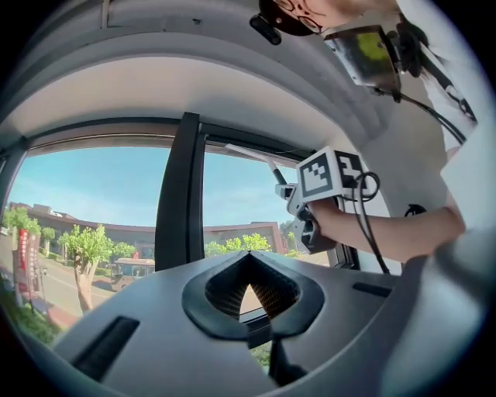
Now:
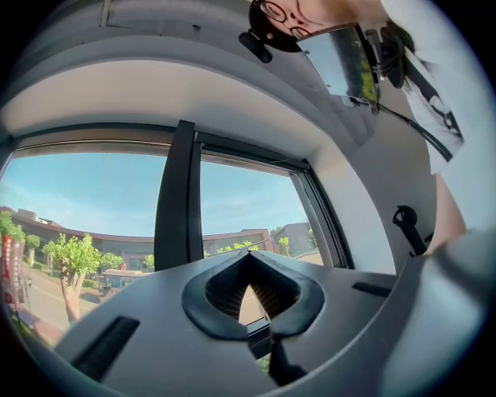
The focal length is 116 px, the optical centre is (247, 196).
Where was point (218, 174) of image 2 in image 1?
[222, 165]
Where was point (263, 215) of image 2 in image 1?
[268, 207]
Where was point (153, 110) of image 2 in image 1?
[158, 104]
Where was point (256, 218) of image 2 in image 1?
[260, 210]
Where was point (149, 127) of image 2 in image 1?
[155, 120]
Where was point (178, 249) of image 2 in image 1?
[176, 235]
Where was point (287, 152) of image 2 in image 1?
[296, 143]
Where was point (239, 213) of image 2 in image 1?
[243, 204]
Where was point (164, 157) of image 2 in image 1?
[168, 148]
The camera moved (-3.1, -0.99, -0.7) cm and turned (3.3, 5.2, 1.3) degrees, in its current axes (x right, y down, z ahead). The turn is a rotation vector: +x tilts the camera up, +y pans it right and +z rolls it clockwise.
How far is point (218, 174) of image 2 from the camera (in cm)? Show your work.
Match in image 1: (222, 165)
Lens distortion: small
Without the rotation = (222, 165) rotated by (-3.3, -5.2, -1.3) degrees = (211, 172)
Parallax in x = 211 - 218 = -7 px, too small to triangulate
Depth ≈ 61.3 cm
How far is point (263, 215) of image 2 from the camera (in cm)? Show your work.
Match in image 1: (268, 207)
Lens distortion: small
Without the rotation = (268, 207) rotated by (-3.3, -5.2, -1.3) degrees = (258, 213)
Parallax in x = 258 - 263 = -5 px, too small to triangulate
Depth ≈ 66.6 cm
